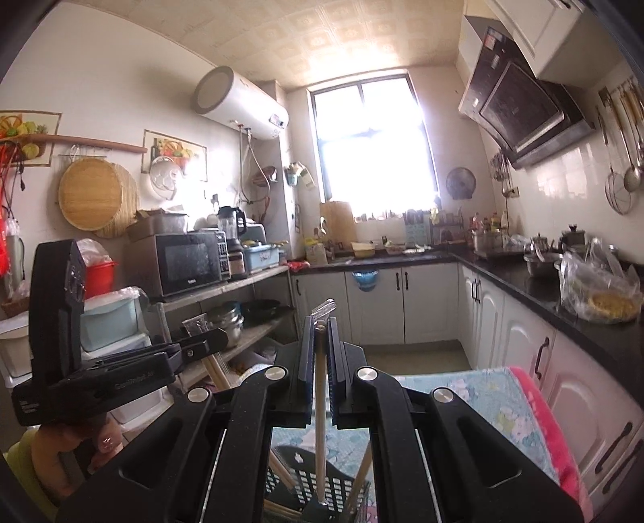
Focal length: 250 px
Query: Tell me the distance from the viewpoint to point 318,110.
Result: about 238.1 cm
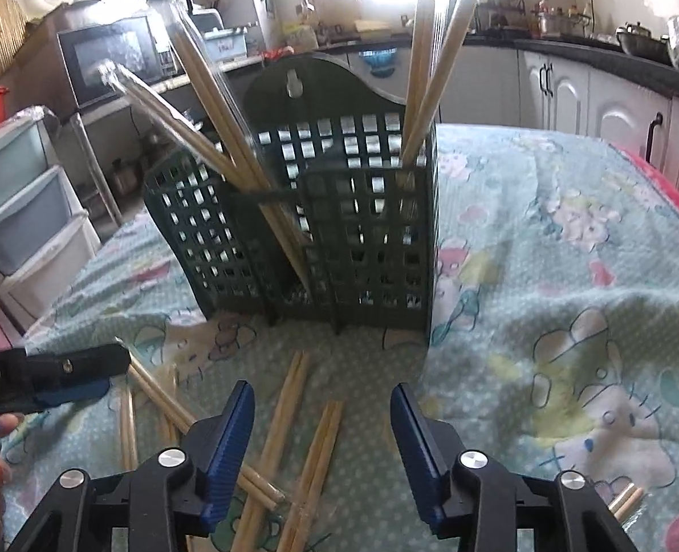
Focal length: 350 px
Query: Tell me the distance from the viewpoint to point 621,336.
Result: about 16.1 cm
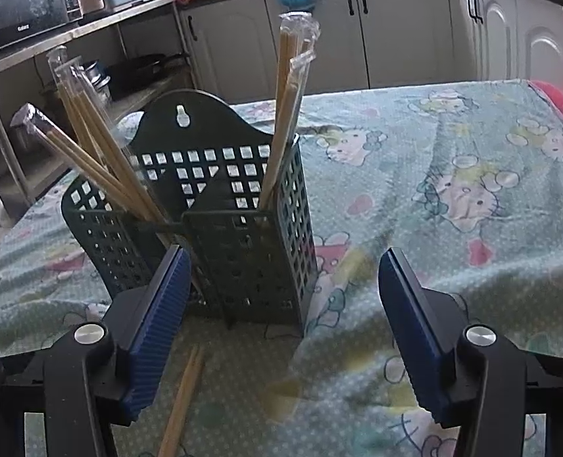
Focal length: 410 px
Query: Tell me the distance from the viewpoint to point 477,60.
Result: about 123.4 cm
